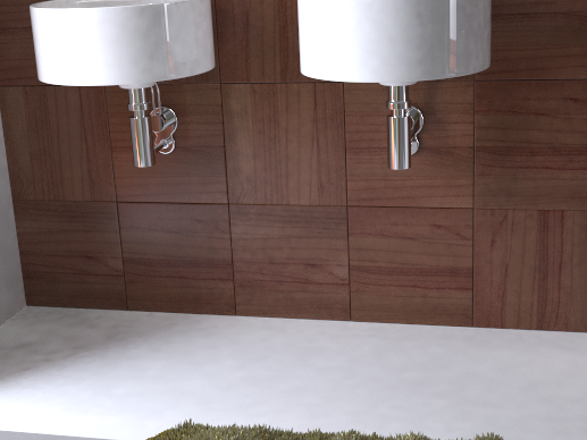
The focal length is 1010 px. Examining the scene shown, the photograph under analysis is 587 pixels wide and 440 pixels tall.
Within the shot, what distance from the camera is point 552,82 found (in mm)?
2366

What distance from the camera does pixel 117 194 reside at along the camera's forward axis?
2.70m

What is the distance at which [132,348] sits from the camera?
2553 millimetres

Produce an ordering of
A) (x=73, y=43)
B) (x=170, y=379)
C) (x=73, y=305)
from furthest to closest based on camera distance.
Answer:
(x=73, y=305)
(x=170, y=379)
(x=73, y=43)

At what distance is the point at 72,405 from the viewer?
2.26m

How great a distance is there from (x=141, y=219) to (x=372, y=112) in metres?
0.70

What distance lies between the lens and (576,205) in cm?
244

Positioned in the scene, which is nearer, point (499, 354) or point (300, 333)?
point (499, 354)

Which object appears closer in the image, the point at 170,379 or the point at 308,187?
the point at 170,379

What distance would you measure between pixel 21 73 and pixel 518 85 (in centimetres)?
129

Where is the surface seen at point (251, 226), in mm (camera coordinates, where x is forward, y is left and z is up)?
(2644, 111, -17)

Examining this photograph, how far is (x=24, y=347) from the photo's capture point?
102 inches

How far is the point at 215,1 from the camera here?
2.50 metres

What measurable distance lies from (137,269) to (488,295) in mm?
945

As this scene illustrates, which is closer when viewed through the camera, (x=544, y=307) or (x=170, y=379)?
(x=170, y=379)

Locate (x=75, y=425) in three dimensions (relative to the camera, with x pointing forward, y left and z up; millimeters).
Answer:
(2170, 473, -447)

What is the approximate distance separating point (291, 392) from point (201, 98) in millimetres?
796

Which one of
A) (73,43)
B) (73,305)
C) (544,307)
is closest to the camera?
(73,43)

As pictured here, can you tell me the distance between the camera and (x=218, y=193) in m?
2.64

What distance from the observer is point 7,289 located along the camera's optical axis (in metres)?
2.77

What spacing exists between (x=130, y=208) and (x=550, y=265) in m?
1.10

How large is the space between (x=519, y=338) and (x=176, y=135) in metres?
1.01

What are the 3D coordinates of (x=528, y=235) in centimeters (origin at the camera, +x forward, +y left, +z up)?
(248, -58, -4)
